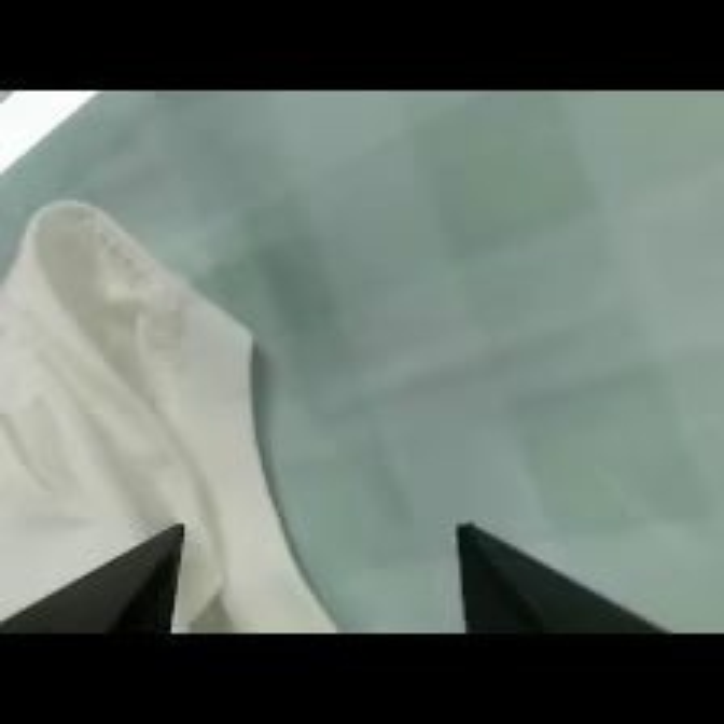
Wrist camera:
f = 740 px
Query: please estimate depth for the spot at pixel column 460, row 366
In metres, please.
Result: Estimated at 0.210 m.
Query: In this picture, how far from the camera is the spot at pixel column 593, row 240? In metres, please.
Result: Somewhere near 0.187 m.
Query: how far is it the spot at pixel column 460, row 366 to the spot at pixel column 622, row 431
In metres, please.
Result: Close to 0.046 m.
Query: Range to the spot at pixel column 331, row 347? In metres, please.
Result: Around 0.233 m.
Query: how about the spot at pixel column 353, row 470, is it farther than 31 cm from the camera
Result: Nope.
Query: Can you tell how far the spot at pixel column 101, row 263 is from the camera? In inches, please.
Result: Somewhere near 10.9 in.
